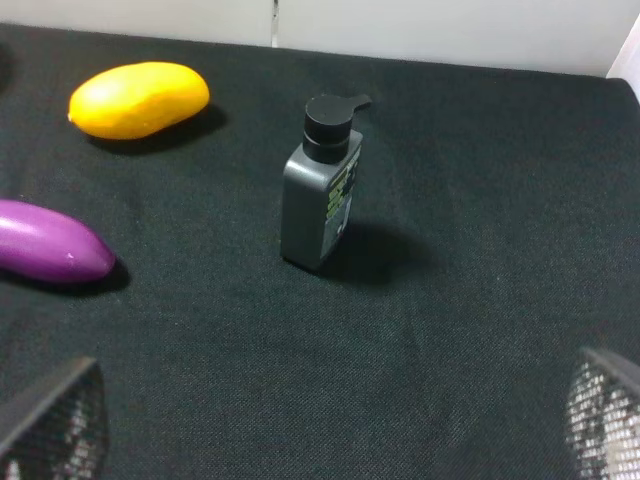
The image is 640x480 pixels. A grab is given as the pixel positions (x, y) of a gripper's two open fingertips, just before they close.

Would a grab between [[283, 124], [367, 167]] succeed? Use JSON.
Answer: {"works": true}

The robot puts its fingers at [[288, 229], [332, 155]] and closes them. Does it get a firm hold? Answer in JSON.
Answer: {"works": false, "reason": "finger_hits_object"}

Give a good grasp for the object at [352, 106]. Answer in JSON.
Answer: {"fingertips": [[292, 131], [358, 159]]}

